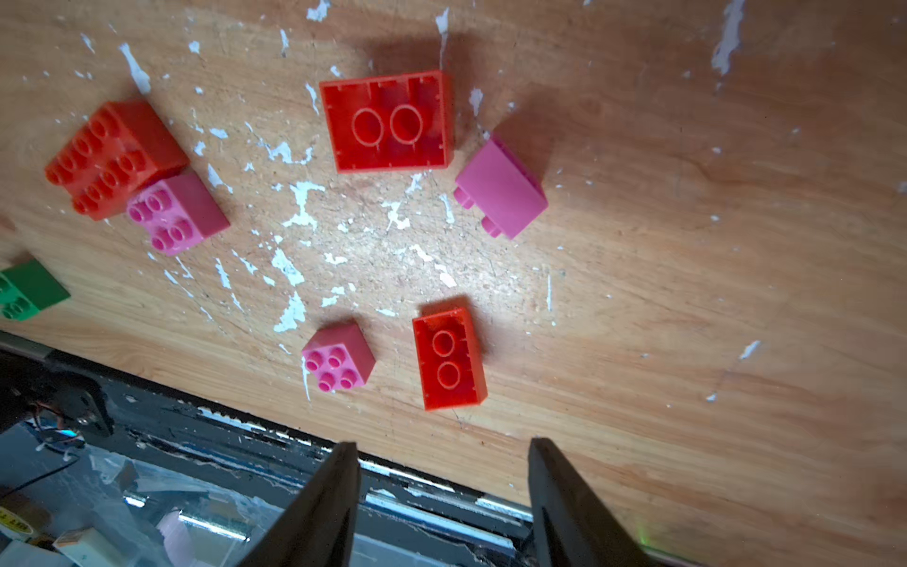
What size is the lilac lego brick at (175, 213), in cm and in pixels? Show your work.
True size ≈ 3.7 cm
Endpoints: (147, 230), (209, 194)
Size in pixels = √((209 − 147)² + (230 − 194)²) = 72 px
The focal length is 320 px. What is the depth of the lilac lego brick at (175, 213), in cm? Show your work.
Distance = focal length × true size ÷ size in pixels = 320 × 3.7 ÷ 72 = 16.4 cm
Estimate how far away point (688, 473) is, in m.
0.21
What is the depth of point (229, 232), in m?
0.19
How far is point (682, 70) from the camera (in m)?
0.12
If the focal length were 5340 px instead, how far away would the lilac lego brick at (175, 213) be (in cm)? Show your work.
Distance = focal length × true size ÷ size in pixels = 5340 × 3.7 ÷ 72 = 274.4 cm
